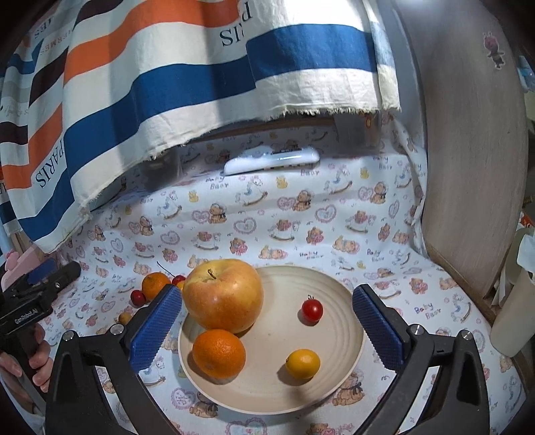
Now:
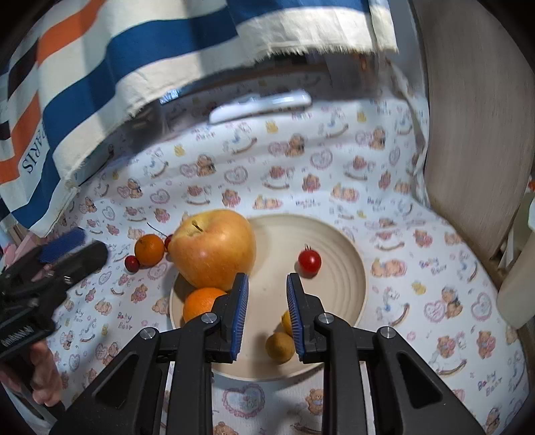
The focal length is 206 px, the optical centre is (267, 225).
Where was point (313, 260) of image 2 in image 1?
[315, 309]
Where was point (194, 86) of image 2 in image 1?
[210, 133]
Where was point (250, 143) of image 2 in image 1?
[260, 197]
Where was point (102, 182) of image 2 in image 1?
[114, 214]
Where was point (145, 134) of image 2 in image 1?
[161, 175]
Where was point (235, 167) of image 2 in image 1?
[245, 218]
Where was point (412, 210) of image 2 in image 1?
[409, 260]
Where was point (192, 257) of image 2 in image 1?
[206, 301]
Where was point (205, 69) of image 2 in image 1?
[223, 118]
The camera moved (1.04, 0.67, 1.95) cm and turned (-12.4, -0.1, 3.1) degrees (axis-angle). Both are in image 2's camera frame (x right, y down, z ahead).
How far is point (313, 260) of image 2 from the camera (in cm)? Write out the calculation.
Match in image 1: (315, 309)
Lens distortion: too large to triangulate
Depth: about 19.9 cm
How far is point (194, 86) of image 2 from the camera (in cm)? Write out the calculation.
Match in image 1: (210, 133)
Lens distortion: too large to triangulate
Depth: about 33.0 cm
